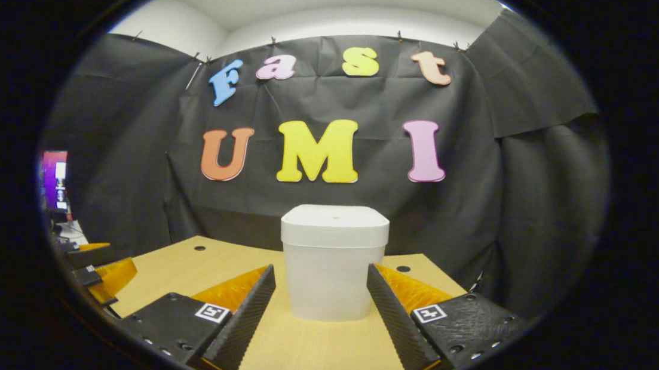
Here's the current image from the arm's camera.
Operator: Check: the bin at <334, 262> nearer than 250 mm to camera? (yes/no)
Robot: no
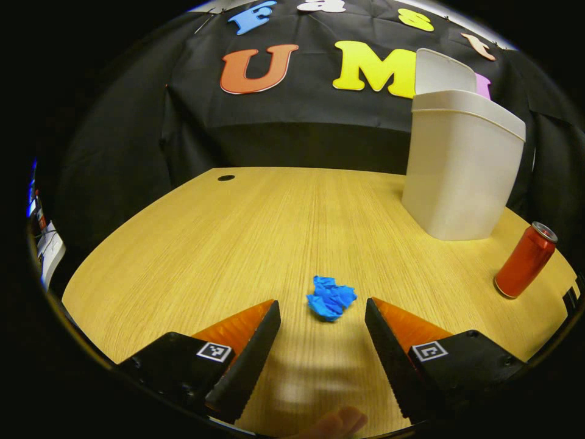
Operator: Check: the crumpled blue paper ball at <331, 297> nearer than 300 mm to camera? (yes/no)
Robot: yes
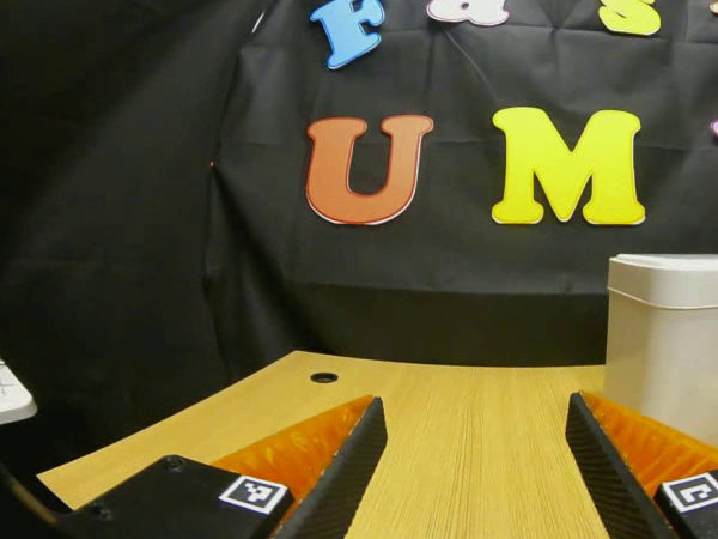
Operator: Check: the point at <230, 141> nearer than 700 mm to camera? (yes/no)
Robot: no
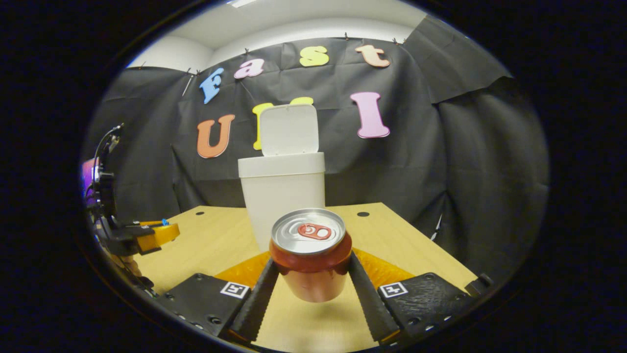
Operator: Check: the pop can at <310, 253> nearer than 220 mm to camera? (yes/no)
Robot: yes
